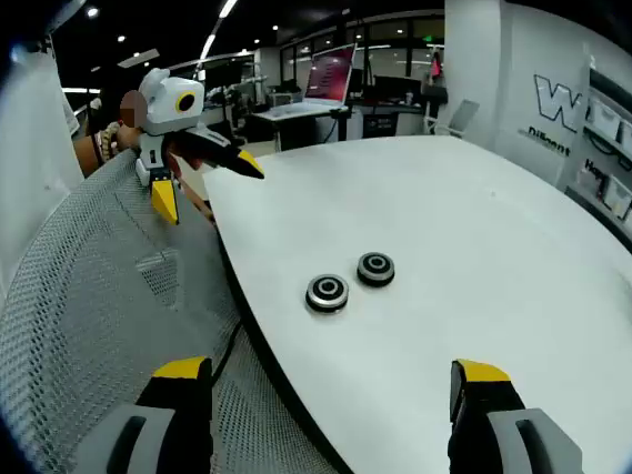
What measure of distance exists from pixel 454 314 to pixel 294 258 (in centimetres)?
20.8

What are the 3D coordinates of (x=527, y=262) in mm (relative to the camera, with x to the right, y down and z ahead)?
(352, 39, 273)

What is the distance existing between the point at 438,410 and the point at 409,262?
190 mm

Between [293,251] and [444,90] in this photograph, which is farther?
[444,90]

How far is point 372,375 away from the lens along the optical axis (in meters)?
0.175

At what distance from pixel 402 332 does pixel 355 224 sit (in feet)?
0.623

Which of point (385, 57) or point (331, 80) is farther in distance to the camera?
point (385, 57)

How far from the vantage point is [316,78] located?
2.499 ft

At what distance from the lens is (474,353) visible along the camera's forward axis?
0.176 m

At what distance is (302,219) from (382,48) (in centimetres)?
388.9

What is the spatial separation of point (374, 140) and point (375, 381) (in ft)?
2.739

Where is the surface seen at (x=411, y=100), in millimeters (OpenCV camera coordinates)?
(1040, -1555, 2158)

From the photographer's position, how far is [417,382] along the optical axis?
164 millimetres

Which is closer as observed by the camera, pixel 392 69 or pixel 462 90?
pixel 462 90

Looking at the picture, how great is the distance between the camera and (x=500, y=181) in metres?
0.566

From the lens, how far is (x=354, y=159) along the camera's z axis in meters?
0.624

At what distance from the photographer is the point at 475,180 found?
21.44 inches

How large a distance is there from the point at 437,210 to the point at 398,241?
0.467ft

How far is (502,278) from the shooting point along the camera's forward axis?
0.830 feet

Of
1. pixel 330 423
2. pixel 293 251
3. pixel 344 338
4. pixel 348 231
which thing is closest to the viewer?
pixel 330 423

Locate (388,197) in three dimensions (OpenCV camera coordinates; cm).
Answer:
(13.9, -7.8, 43.6)

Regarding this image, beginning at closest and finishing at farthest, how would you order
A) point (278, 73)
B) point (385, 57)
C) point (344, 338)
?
point (344, 338)
point (385, 57)
point (278, 73)

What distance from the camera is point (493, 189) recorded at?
506 millimetres
